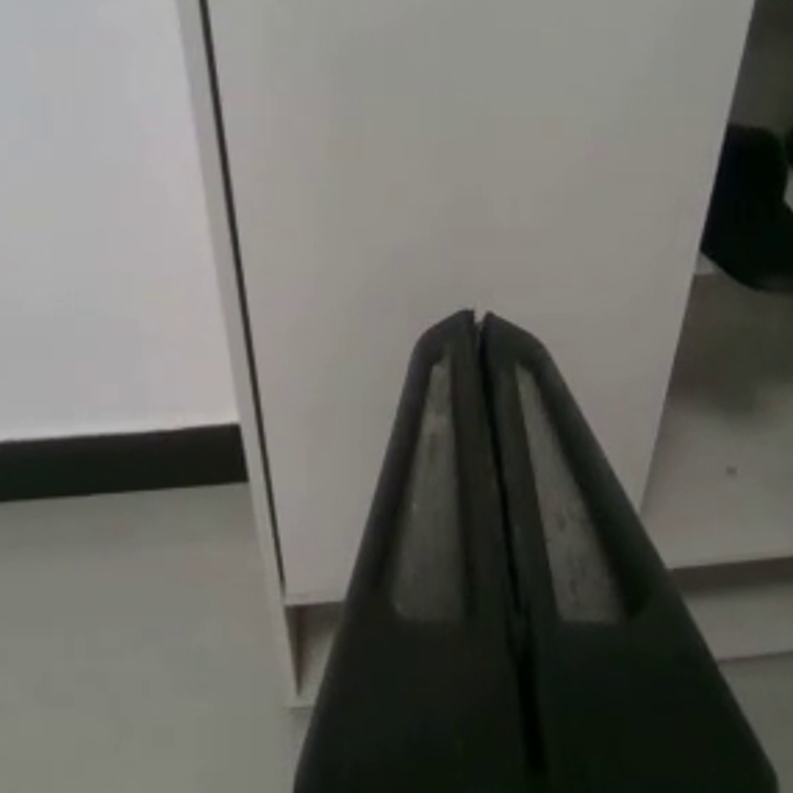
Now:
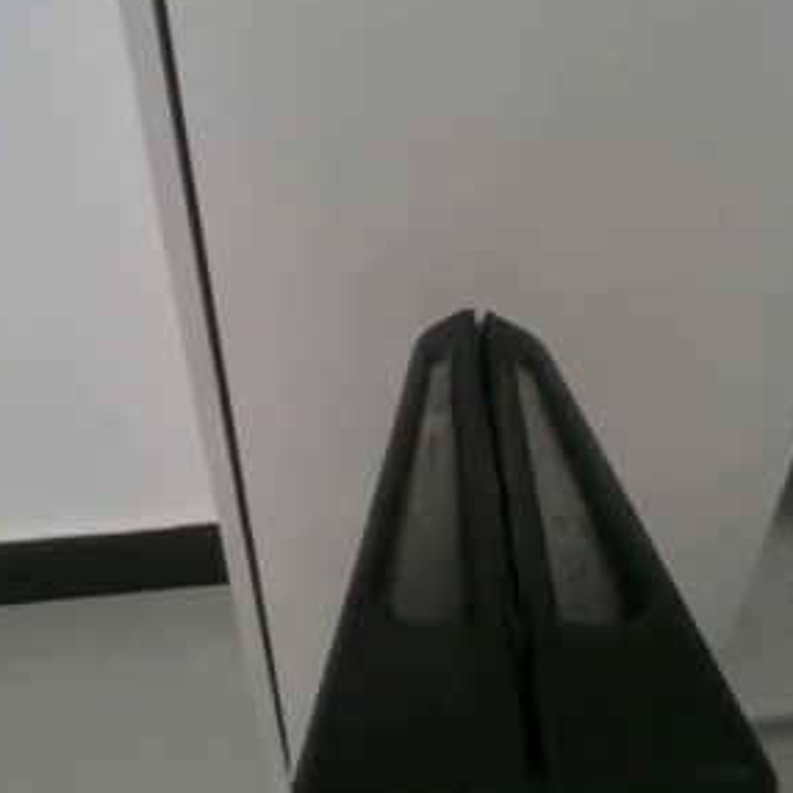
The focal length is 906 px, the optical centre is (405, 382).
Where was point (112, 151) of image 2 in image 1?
[143, 84]
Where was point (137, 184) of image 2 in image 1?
[164, 114]
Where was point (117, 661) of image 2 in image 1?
[139, 541]
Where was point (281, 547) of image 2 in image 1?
[288, 364]
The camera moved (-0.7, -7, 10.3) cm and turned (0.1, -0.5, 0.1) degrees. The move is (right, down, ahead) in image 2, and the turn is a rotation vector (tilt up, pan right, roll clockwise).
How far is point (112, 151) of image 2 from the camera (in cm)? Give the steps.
Match in image 1: (143, 84)
Lens distortion: small
Corrected for the turn = (143, 84) rotated by (-0.1, 0.5, -0.1) degrees = (151, 87)
Parallax in y = 87 − 151 = -64 px
Pixels from centre = 87 − 382 = -295 px
Depth = (focal length × move down − pixels from centre × move ahead) ÷ parallax = (906 × (-7) − (-295) × 10.3) ÷ (-64) = (-6342 − (-3038.5)) ÷ (-64) = -3303.5 ÷ (-64) = 51.6 cm
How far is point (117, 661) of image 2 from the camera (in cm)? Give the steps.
Match in image 1: (139, 541)
Lens distortion: small
Corrected for the turn = (139, 541) rotated by (-0.1, 0.5, -0.1) degrees = (148, 543)
Parallax in y = 543 − 661 = -118 px
Pixels from centre = 543 − 382 = 161 px
Depth = (focal length × move down − pixels from centre × move ahead) ÷ parallax = (906 × (-7) − 161 × 10.3) ÷ (-118) = (-6342 − 1658.3) ÷ (-118) = -8000.3 ÷ (-118) = 67.8 cm
